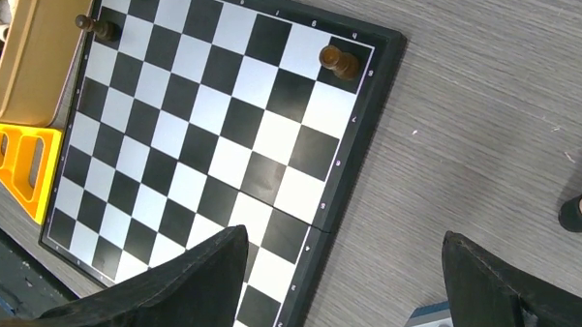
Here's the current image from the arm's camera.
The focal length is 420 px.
If columns are counted from the image's right edge, is the dark brown pawn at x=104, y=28's column number minus the dark brown chessman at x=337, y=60's positive or negative? -> positive
From the camera's view, if the gripper moved a little leftward, would the space between it and the dark brown pawn get larger or smaller? -> smaller
